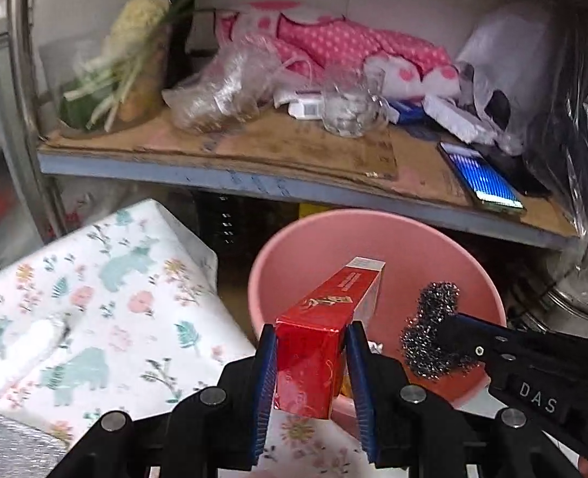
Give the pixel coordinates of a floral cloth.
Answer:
(73, 316)

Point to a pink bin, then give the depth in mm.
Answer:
(316,234), 336 mm

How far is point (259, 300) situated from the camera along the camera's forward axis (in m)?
0.249

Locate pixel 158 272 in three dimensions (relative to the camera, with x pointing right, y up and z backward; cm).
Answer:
(-11.9, -2.9, -27.2)

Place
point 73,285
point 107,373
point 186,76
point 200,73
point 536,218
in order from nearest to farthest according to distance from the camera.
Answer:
point 107,373, point 73,285, point 536,218, point 200,73, point 186,76

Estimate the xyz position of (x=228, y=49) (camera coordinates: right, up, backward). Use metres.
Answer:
(-0.082, 0.232, -0.356)

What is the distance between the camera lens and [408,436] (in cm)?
6.5

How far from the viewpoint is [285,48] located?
0.500 m

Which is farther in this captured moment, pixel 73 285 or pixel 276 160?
pixel 276 160

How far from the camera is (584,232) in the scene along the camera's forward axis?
1.087 feet

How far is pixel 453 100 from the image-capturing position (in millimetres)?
519

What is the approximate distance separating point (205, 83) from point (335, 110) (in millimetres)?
168

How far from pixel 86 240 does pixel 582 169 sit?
61.4 centimetres

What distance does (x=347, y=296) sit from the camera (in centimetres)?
15.0

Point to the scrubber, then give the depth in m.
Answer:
(433, 329), 0.200 m

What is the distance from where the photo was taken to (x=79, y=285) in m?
0.256

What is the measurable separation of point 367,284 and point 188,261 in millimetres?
178

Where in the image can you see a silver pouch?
(14, 467)

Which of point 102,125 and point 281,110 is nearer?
point 102,125

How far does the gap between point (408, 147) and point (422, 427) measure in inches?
17.05

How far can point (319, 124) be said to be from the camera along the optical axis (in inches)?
17.90
